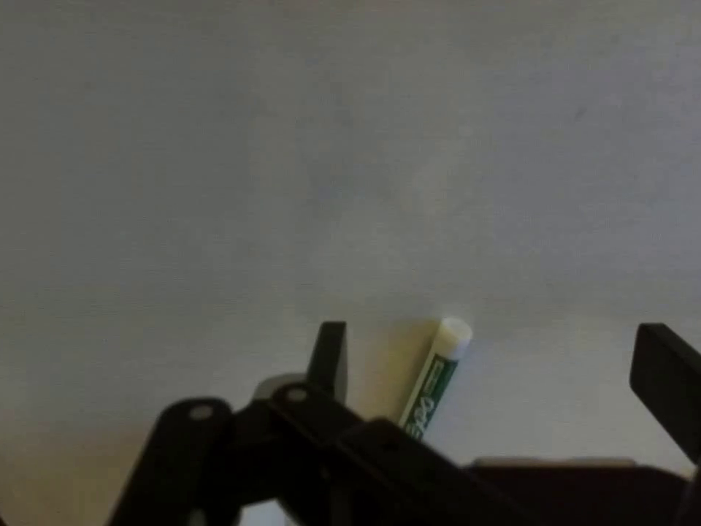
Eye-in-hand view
Relative to the camera, the surface at (204, 386) sits at a depth of 0.316m.
The surface at (439, 428) is at a depth of 0.331m.
From the lens, the surface at (367, 178) is about 0.267m away.
